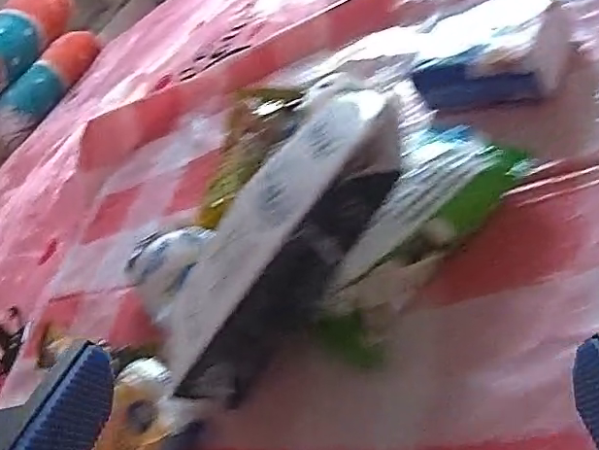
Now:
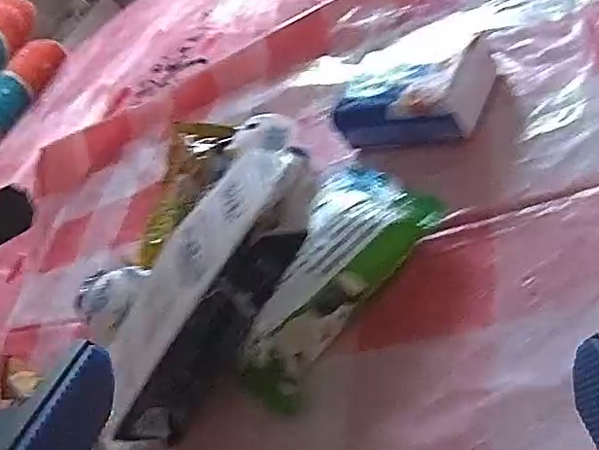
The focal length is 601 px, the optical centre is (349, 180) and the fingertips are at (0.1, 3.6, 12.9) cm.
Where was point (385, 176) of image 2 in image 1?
[469, 131]
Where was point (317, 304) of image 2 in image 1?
[404, 252]
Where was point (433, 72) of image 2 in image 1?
[514, 32]
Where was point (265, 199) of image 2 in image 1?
[357, 138]
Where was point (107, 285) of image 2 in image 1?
[163, 247]
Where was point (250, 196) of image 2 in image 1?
[341, 135]
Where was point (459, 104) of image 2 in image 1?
[542, 62]
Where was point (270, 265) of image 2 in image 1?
[360, 207]
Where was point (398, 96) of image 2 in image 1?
[479, 55]
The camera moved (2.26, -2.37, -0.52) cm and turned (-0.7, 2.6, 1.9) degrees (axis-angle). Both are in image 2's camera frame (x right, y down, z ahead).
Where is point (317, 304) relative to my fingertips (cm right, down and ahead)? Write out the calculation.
Match in image 1: (404, 252)
Lens distortion: small
Corrected for the turn = (404, 252) rotated by (0.7, -2.6, -1.9) degrees = (379, 243)
Shift in x = 379 - 317 = 62 px
Pixels from centre = 379 - 349 = 30 px
Depth = (focal length * move right - pixels from centre * move ahead) / shift = (601 * 2.26 - 30 * (-0.52)) / 62 = (1358.26 - (-15.6)) / 62 = 1373.86 / 62 = 22.2 cm
Right of the camera = (x - centre x) * depth / focal length = (317 - 349) * 22.2 / 601 = -1.2 cm
Down from the camera = (y - centre y) * depth / focal length = (304 - 180) * 22.2 / 601 = 4.6 cm
From the fingertips = (right, down, depth) - fingertips = (-1.2, 4.6, 22.2) - (0.1, 3.6, 12.9) = (-1.3, 1.0, 9.3) cm
Would closing now pinch that exact spot? no
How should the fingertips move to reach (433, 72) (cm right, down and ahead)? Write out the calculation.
Match in image 1: (514, 32)
Lens distortion: too large to triangulate
Estimated depth: about 27.1 cm
Right of the camera: about 3.9 cm
Down from the camera: about -5.0 cm
From the fingertips = (right, down, depth) - fingertips = (3.9, -5.0, 27.1) - (0.1, 3.6, 12.9) = (3.8, -8.6, 14.2) cm
Would closing now pinch that exact spot? no
